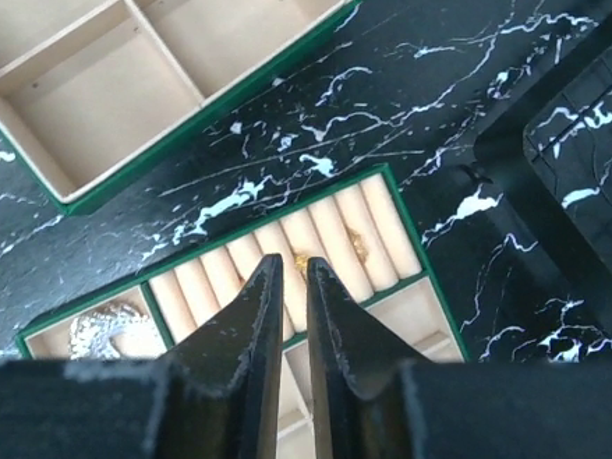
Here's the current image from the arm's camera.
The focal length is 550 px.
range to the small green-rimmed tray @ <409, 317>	332 millimetres
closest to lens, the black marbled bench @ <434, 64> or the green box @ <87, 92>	the green box
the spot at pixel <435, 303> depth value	322 millimetres
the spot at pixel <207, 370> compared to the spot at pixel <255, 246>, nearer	the spot at pixel <207, 370>
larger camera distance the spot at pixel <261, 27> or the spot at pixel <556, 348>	the spot at pixel <556, 348>
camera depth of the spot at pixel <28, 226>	292 millimetres
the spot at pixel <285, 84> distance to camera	317 millimetres
